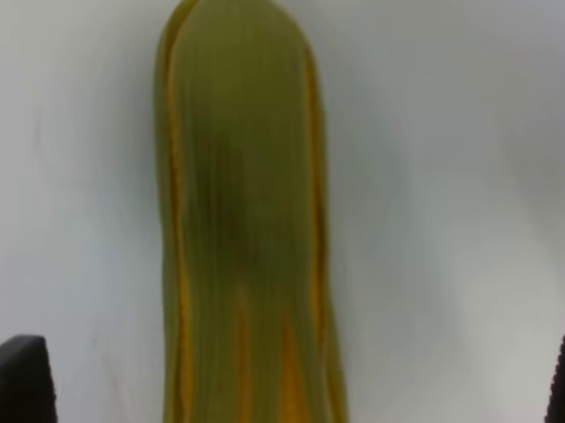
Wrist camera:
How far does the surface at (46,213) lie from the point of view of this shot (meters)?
0.195 m
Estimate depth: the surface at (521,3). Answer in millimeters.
197 mm
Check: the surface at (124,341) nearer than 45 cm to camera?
yes
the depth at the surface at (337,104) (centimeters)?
19.6 cm
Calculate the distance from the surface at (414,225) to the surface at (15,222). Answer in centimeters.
12.4 cm
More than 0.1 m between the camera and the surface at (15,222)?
yes
